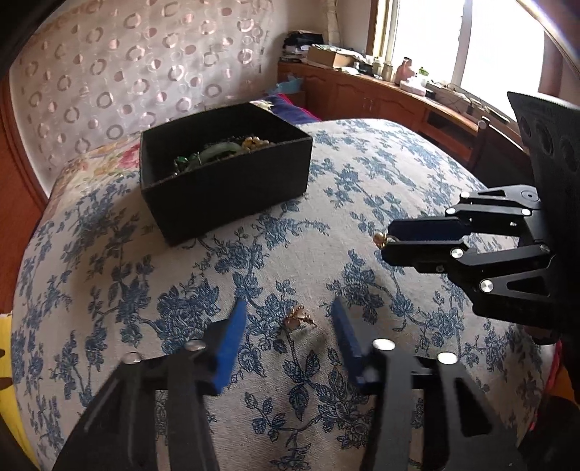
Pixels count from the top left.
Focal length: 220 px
(1) The small gold earring at <297, 318> and pixel <445, 186>: which is further from the camera?
Solution: pixel <445, 186>
(2) The black box at <225, 174> vs pixel <249, 100>: is the first one farther from the camera? Yes or no?
Solution: no
(3) Has the blue floral cover at <145, 290> got more than 19cm of space between it and the camera? Yes or no?
Solution: no
(4) how far away is the blue floral cover at <145, 290> from the black box at <225, 174>
Measure in centimetres.
Solution: about 9.9cm
